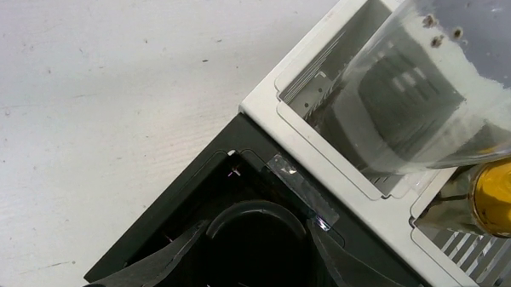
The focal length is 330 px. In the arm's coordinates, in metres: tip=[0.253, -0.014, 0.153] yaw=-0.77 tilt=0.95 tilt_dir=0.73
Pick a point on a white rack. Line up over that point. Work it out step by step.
White rack: at (360, 16)
Spot straight below the gripper: (258, 229)
Offset right in the picture ≈ 0.053 m
Offset up in the picture ≈ 0.112 m
Picture right, in the arm's axes = (cos(yaw), sin(yaw)) = (cos(-0.77), sin(-0.77)) = (0.718, -0.696)
Picture up, in the arm's axes = (-sin(yaw), cos(yaw)) = (0.696, 0.718)
Move = offset right · picture right + offset up · picture up = 0.053 · (0.718, -0.696) + 0.112 · (0.696, 0.718) = (0.116, 0.044) m
New position = tip + move = (0.253, -0.014) + (0.116, 0.044) = (0.369, 0.030) m
Distance to move = √(0.116² + 0.044²) = 0.124 m
Lined up before moving (within 0.02 m)? 0.124 ≥ 0.02, so no
